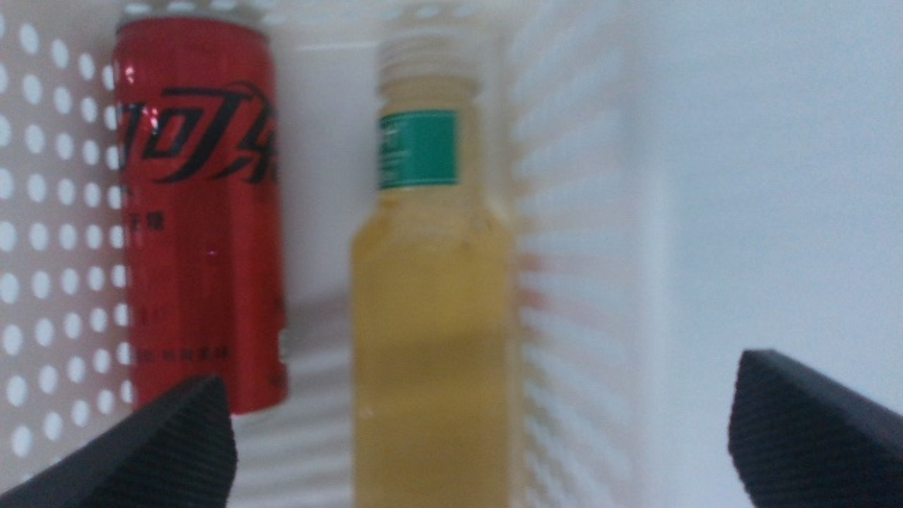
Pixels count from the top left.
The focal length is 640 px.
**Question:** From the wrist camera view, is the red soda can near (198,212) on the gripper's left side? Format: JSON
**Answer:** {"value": true}

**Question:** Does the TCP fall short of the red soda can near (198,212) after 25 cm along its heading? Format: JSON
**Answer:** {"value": false}

